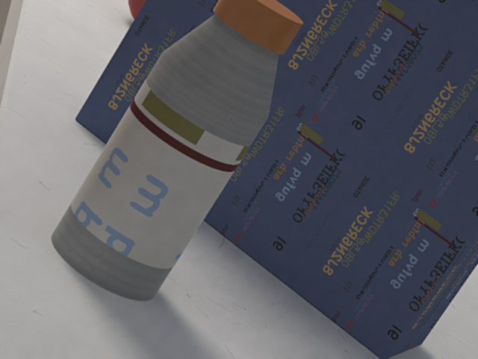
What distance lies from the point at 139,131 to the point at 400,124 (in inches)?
6.15

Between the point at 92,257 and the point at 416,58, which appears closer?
the point at 92,257

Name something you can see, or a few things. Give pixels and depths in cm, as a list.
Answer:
- bottle (175, 149): 49.9 cm

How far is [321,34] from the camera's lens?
2.075 feet

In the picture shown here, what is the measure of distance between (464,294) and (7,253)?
39.3cm

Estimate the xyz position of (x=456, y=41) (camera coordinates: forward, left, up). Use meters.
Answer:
(0.608, -0.093, 0.059)

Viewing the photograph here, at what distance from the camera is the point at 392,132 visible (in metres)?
0.620

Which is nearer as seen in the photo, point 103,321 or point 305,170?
point 103,321

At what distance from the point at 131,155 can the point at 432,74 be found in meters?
0.167

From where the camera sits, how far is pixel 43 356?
1.432ft

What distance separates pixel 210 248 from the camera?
626 millimetres

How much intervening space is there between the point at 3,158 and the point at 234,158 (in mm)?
116

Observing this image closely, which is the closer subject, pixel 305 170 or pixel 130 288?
pixel 130 288

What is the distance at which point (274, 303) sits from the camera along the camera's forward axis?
0.609 m

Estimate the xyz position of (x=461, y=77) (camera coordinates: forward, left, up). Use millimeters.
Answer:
(607, -95, 44)

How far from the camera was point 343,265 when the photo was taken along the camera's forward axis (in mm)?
629

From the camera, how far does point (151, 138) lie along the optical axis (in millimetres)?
501

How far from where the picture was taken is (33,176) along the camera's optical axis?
579mm
